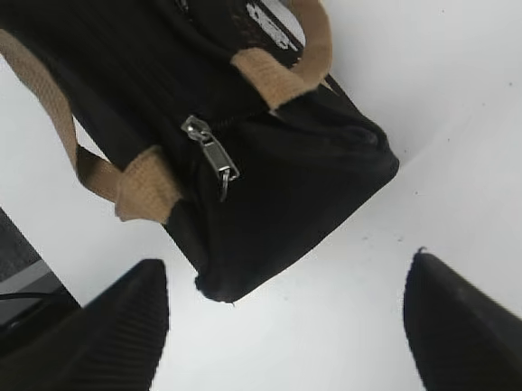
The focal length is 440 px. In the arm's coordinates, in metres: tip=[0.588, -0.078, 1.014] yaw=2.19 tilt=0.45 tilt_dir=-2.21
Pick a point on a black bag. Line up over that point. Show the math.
Black bag: at (249, 157)
Spot straight below the gripper: (324, 232)
Gap right in the image: about -0.032 m
Gap up in the image: about 0.048 m
Image right, in the arm's axes = (cos(yaw), sin(yaw)) = (cos(2.19), sin(2.19)) = (-0.580, 0.814)
Image up, in the arm's axes = (-sin(yaw), cos(yaw)) = (-0.814, -0.580)
Move = gap right * image right + gap up * image up = -0.032 * (-0.580, 0.814) + 0.048 * (-0.814, -0.580) = (-0.021, -0.054) m
New position = tip + move = (0.588, -0.078) + (-0.021, -0.054) = (0.567, -0.132) m
Length of the move = sqrt((-0.021)^2 + (-0.054)^2) = 0.058 m
Lined up before the move (within 0.02 m)? 0.058 >= 0.02, so no
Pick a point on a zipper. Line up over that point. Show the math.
Zipper: at (197, 128)
Spot straight below the gripper: (324, 232)
Gap right in the image: about -0.058 m
Gap up in the image: about 0.062 m
Image right, in the arm's axes = (cos(yaw), sin(yaw)) = (cos(2.19), sin(2.19)) = (-0.580, 0.814)
Image up, in the arm's axes = (-sin(yaw), cos(yaw)) = (-0.814, -0.580)
Move = gap right * image right + gap up * image up = -0.058 * (-0.580, 0.814) + 0.062 * (-0.814, -0.580) = (-0.017, -0.083) m
New position = tip + move = (0.588, -0.078) + (-0.017, -0.083) = (0.571, -0.161) m
Length of the move = sqrt((-0.017)^2 + (-0.083)^2) = 0.085 m
Lined up before the move (within 0.02 m)? 0.085 >= 0.02, so no
